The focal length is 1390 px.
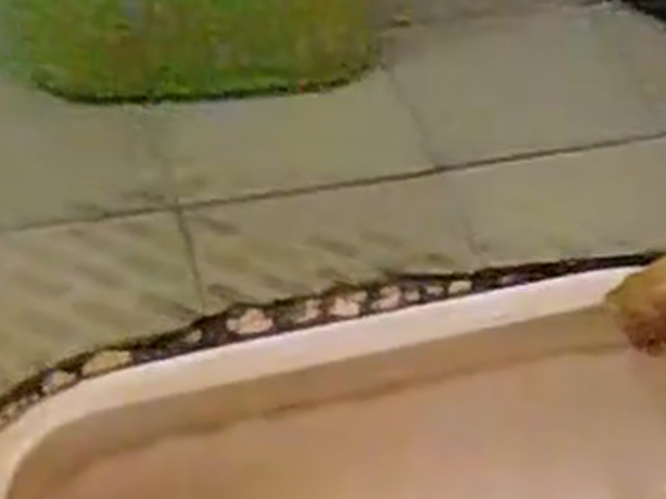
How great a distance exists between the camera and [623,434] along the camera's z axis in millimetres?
959

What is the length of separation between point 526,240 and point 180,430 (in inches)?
11.04

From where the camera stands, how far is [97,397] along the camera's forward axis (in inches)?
35.76

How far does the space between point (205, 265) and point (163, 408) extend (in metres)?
0.10

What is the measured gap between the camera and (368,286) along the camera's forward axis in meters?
0.96

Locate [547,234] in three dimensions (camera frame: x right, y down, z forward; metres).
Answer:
(0.157, -0.011, 1.006)

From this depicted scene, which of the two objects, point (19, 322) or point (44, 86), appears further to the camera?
point (44, 86)

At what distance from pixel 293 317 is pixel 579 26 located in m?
0.40

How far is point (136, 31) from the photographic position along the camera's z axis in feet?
3.64

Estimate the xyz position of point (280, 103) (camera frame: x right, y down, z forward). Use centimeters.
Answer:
(-4.1, -11.7, 112.8)

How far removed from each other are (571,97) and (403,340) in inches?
11.16

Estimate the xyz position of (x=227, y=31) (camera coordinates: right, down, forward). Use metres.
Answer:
(-0.082, -0.172, 1.121)

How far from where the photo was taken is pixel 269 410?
95.8cm

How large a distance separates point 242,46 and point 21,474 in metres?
0.41

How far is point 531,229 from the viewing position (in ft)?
3.32

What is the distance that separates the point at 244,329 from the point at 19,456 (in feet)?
0.54

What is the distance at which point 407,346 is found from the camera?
3.147 feet

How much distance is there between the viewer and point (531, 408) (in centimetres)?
97.1

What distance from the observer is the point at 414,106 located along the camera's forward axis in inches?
44.33

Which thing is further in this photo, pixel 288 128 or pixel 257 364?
pixel 288 128

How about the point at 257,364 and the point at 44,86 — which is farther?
the point at 44,86
